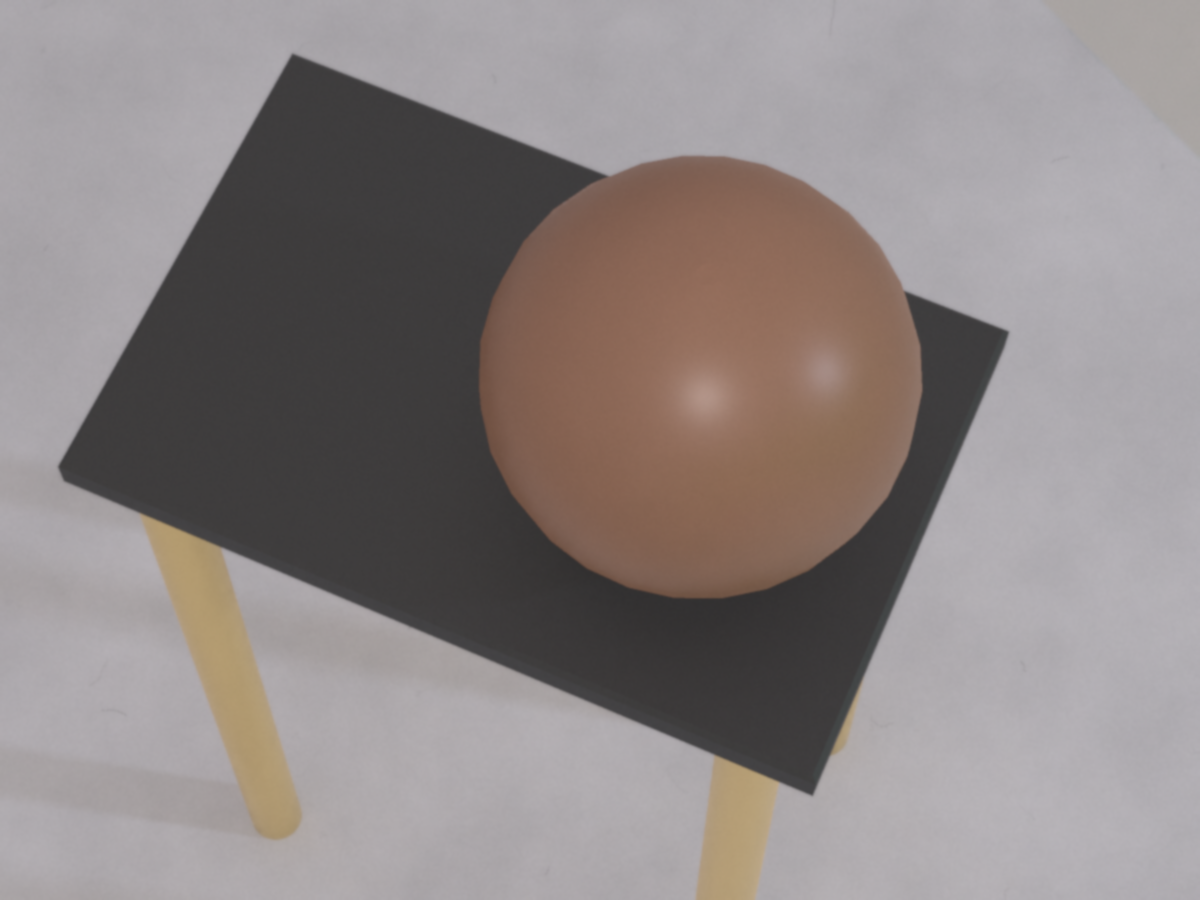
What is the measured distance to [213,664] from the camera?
541mm

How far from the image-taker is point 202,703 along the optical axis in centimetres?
66.1

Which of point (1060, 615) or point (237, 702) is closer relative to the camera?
point (237, 702)

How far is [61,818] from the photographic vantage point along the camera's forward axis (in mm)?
650

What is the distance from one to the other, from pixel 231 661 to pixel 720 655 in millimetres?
128

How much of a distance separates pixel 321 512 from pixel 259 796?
17.2 centimetres

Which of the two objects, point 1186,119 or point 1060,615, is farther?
point 1186,119

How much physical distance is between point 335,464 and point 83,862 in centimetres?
21.6

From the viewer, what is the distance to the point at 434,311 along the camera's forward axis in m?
0.47

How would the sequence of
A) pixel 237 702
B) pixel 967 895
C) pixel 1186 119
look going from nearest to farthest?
pixel 237 702 → pixel 967 895 → pixel 1186 119

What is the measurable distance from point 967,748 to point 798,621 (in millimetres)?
215

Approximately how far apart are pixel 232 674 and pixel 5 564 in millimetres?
145

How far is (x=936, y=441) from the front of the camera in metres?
0.47

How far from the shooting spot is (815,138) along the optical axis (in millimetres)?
723

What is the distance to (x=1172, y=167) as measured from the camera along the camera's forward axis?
0.72 m

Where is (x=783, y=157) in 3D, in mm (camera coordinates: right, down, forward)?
(46, -73, 721)

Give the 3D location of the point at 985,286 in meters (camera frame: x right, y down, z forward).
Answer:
(0.095, -0.040, 0.706)

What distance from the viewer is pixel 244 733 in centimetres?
57.9

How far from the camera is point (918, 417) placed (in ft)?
1.53

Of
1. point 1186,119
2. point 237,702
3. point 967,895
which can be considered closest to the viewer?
point 237,702

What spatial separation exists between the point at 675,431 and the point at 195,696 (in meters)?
0.29

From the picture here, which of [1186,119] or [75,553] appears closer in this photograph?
[75,553]

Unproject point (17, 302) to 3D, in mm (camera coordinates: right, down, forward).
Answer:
(-143, -36, 703)
